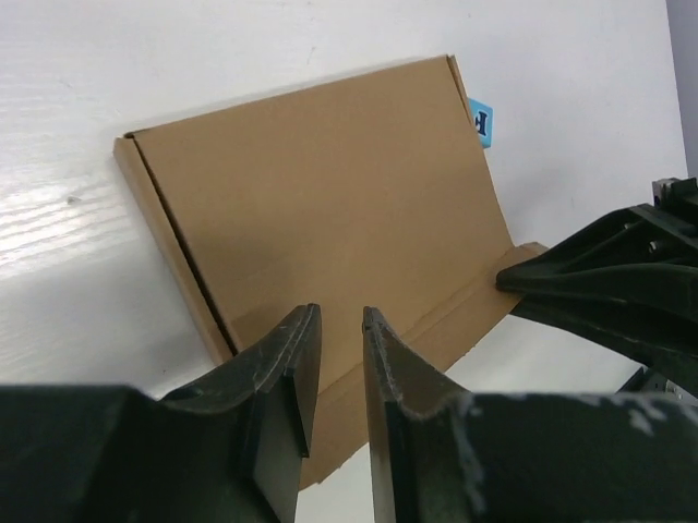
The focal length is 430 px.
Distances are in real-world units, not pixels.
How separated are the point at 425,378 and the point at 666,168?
1.970 ft

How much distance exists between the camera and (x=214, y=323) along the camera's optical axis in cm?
18.4

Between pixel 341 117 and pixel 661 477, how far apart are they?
0.690ft

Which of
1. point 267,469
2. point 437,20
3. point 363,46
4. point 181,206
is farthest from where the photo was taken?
point 437,20

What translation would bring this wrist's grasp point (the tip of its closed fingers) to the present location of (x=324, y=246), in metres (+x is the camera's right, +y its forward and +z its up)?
(-0.010, 0.060, 0.025)

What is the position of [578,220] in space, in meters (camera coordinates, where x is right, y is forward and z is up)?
(0.216, 0.407, 0.043)

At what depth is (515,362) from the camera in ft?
1.146

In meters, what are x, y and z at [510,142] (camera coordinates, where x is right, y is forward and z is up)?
(0.129, 0.349, 0.101)

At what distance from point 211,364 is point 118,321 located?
47mm

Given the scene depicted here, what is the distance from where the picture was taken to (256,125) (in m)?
0.193

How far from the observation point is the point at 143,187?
17.0 centimetres

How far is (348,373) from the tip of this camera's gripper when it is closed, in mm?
71

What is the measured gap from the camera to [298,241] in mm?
202

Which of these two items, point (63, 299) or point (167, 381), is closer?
point (63, 299)

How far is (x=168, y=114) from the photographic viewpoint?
20.1cm

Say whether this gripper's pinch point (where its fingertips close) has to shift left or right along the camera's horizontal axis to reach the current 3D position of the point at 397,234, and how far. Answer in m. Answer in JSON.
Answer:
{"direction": "right", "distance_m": 0.028}

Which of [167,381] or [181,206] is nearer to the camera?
[181,206]

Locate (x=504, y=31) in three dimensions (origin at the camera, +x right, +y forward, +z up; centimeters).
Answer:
(12.4, 34.7, 19.3)

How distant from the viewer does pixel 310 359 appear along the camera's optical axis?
127mm

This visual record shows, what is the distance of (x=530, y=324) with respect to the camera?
1.190 ft

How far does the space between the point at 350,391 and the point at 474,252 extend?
11.7 centimetres

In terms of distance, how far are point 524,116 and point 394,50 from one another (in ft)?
0.469

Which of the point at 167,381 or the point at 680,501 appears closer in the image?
the point at 680,501

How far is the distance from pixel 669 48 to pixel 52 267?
69.7cm

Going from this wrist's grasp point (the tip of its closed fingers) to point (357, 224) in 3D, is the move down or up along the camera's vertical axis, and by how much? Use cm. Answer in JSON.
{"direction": "up", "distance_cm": 3.7}

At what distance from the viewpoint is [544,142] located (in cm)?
37.6

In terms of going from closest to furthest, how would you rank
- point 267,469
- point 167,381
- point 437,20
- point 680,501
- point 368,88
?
1. point 680,501
2. point 267,469
3. point 167,381
4. point 368,88
5. point 437,20
